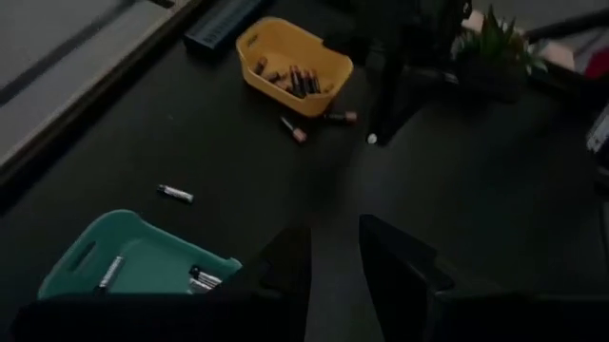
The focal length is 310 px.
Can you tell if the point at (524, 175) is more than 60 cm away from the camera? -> no
